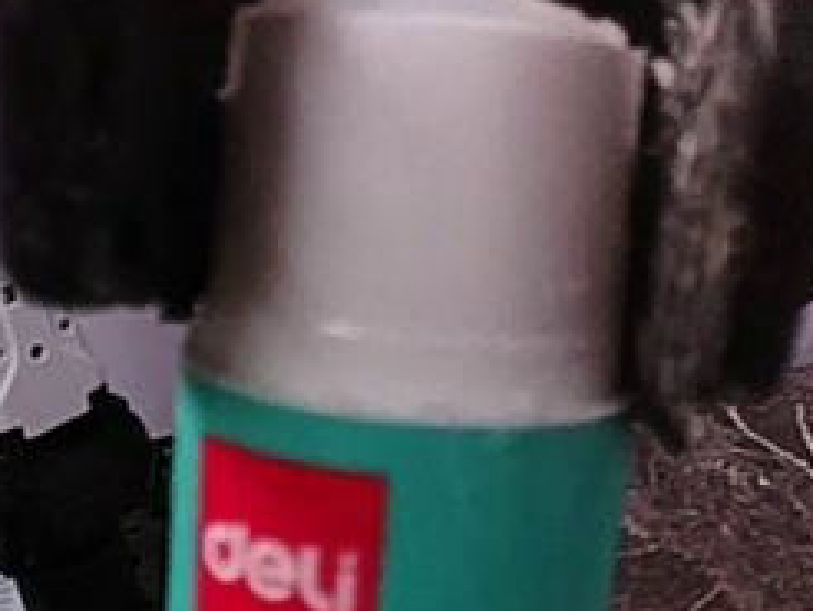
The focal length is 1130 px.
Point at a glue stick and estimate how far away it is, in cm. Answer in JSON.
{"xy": [404, 434], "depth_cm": 4.5}
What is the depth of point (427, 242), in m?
0.043
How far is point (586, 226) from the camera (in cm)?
4.3
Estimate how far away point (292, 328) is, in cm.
4.5
